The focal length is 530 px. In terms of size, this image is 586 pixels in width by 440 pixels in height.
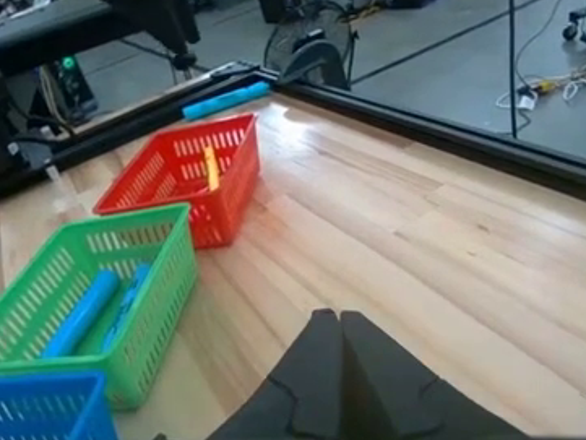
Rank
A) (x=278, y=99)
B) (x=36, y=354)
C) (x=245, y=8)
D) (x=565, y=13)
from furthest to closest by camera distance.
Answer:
(x=245, y=8), (x=565, y=13), (x=278, y=99), (x=36, y=354)

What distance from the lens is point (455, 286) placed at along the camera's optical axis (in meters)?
0.324

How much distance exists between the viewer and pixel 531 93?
2519 mm

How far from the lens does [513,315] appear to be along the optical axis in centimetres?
29.3

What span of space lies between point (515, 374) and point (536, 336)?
0.028 m

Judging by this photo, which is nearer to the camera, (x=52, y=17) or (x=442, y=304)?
(x=442, y=304)

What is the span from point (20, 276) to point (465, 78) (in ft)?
9.681

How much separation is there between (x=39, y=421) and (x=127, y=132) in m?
0.519

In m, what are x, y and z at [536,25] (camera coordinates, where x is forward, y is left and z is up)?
(3.390, -1.544, 1.233)

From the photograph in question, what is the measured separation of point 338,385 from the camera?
0.072 metres

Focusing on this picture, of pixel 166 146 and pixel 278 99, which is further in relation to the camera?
pixel 278 99

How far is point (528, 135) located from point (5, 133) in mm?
2074

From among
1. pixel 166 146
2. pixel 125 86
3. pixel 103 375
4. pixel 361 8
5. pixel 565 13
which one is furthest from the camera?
pixel 361 8

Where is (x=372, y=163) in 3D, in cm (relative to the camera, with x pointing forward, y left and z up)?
(48.7, -7.3, 5.2)

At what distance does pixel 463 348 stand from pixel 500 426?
23.6 cm

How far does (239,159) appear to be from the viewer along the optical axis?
1.479 ft

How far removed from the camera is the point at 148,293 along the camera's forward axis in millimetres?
314

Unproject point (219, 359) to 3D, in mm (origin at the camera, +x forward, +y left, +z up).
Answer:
(321, 45, -87)

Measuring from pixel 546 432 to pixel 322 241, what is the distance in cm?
21.0

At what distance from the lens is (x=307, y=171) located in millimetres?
508

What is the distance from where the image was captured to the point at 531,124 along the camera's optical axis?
2.308m

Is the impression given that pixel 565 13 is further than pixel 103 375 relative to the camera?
Yes

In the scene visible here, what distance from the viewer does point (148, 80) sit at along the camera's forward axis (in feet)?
13.189
